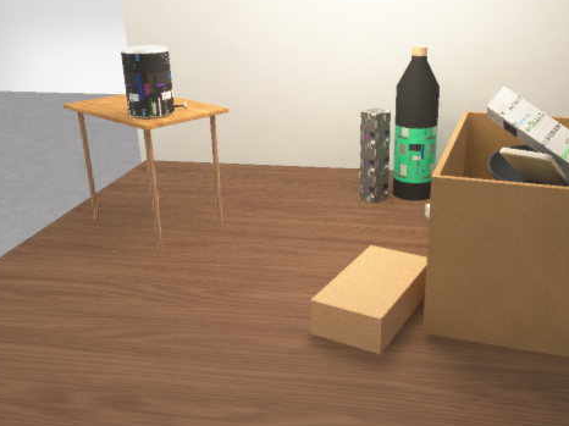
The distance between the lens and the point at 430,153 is 47.7 inches.
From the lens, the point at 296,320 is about 32.9 inches away.
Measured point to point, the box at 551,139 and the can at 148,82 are 24.5 inches apart.
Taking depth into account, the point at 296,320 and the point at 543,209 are 14.2 inches apart.
